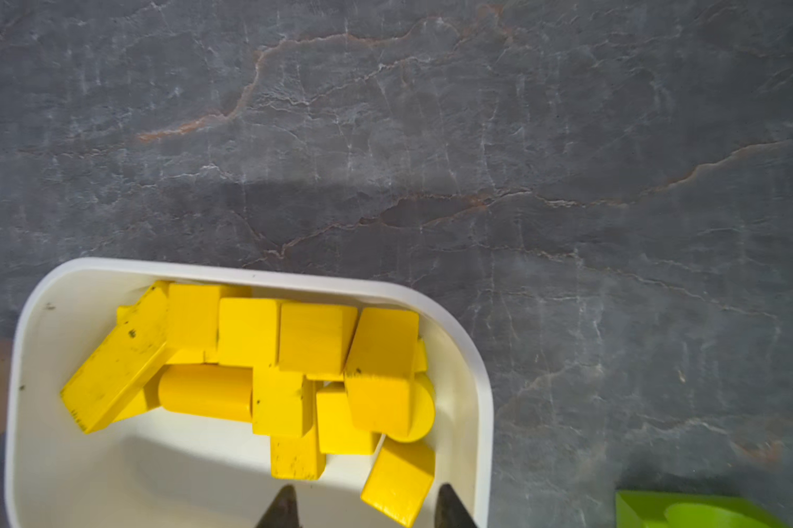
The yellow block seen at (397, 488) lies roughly 4 in from the fingertips.
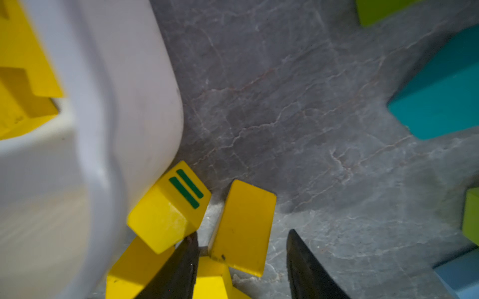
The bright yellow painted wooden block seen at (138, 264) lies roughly 3 in from the fingertips.
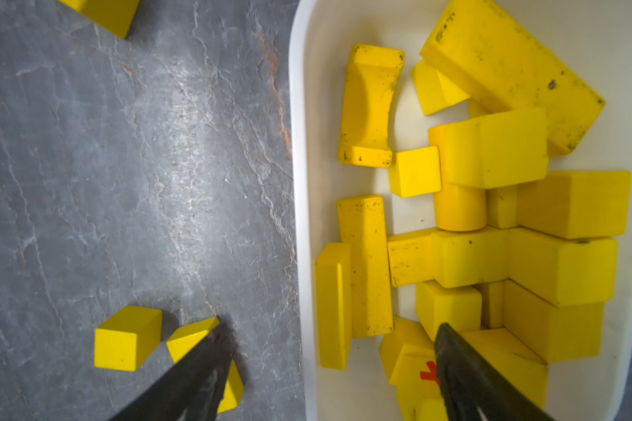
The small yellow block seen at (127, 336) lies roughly 5 in from the fingertips.
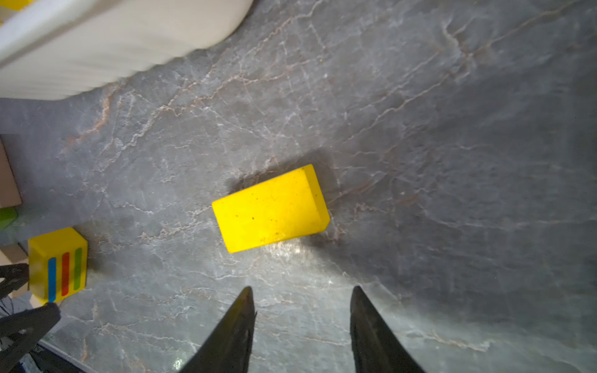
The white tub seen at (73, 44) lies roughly 5 in from the fingertips.
